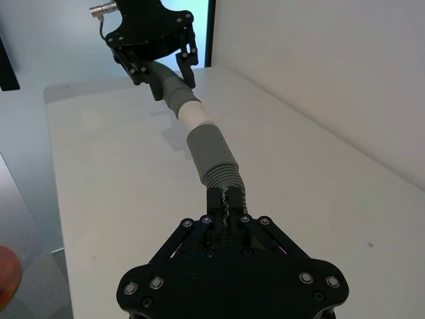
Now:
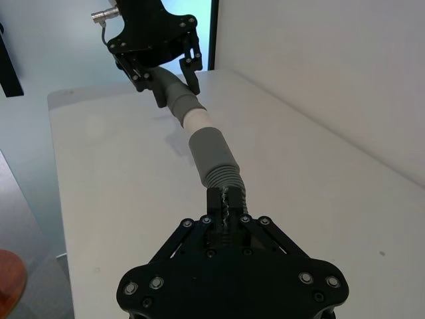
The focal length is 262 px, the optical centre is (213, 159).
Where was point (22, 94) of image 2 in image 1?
[18, 88]
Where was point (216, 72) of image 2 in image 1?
[213, 69]
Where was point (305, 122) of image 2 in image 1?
[299, 119]
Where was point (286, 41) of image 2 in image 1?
[282, 39]
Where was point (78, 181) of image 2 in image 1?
[74, 173]
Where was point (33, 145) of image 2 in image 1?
[29, 140]
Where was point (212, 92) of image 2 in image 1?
[208, 89]
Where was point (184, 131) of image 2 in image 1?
[180, 127]
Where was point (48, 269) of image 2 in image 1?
[43, 264]
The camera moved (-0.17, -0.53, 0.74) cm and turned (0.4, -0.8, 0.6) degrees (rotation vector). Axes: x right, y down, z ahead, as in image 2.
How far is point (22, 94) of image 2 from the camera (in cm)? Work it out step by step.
In image 1: (18, 88)
Lens distortion: small
Without the rotation = (18, 88) rotated by (-0.4, 0.8, -0.6) degrees = (23, 93)
Shift in x = 23 − 22 = 1 px, too small to triangulate
Depth ≈ 71.3 cm
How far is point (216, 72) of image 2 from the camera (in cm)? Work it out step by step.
In image 1: (213, 69)
Lens distortion: small
Without the rotation = (213, 69) rotated by (-0.4, 0.8, -0.6) degrees = (216, 71)
Shift in y = 71 − 72 = -1 px, too small to triangulate
Depth ≈ 69.8 cm
